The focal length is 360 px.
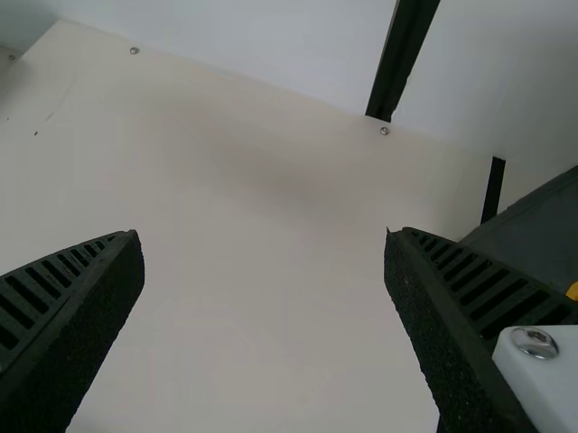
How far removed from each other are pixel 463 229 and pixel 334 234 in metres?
0.171

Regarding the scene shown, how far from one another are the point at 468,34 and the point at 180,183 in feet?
1.278

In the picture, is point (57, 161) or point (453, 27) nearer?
point (453, 27)

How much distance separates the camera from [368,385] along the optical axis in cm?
38.4

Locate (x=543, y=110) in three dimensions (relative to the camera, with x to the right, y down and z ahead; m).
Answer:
(0.305, -0.127, 0.422)

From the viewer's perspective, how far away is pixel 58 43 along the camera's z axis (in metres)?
0.594

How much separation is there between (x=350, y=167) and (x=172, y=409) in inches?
14.51

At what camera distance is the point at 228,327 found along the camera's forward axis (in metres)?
0.408

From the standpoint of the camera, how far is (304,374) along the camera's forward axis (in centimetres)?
38.7

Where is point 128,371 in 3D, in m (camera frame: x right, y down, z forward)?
(-0.176, 0.170, 0.385)

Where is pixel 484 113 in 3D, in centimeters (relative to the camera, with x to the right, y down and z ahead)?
(25.3, -13.3, 45.6)

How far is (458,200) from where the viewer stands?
1.580 feet

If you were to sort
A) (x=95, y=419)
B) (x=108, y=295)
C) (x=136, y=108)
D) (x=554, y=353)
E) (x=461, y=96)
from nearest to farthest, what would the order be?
(x=554, y=353), (x=108, y=295), (x=95, y=419), (x=461, y=96), (x=136, y=108)

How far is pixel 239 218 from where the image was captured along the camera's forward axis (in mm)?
466

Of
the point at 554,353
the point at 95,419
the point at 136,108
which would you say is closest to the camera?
the point at 554,353

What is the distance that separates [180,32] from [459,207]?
484 millimetres

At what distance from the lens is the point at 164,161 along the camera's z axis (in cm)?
50.0

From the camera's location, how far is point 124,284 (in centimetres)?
10.0

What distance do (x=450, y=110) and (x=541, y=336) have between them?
0.477 meters

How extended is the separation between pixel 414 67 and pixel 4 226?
559 mm

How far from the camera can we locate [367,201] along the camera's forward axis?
47.9 centimetres

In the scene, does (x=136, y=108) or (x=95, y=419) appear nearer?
(x=95, y=419)

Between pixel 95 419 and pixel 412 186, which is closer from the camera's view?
pixel 95 419
